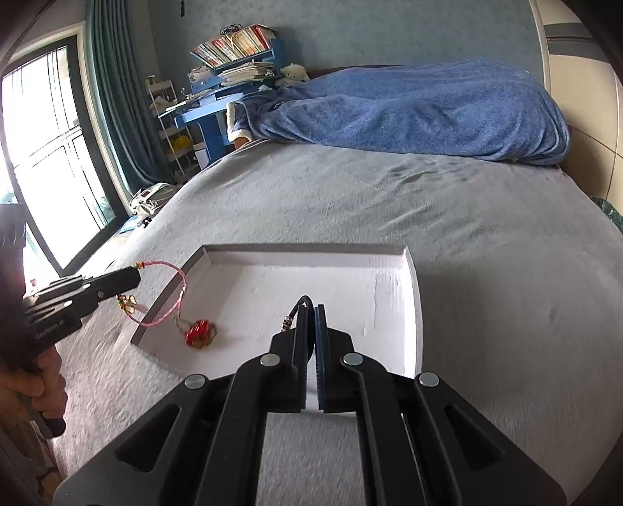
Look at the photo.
Operator: Please tell me whether the spot at (x=350, y=202) or the spot at (x=463, y=97) is farther from the camera.
Robot: The spot at (x=463, y=97) is farther.
Operator: Please tell me whether the spot at (x=149, y=143) or the spot at (x=294, y=221) is farther from the camera.
Robot: The spot at (x=149, y=143) is farther.
Operator: Please tell me whether the spot at (x=395, y=307) or the spot at (x=307, y=434) is farther from the camera.
Robot: The spot at (x=395, y=307) is farther.
Operator: What's the distance to the spot at (x=339, y=366) from the camera position?
Robot: 0.078 m.
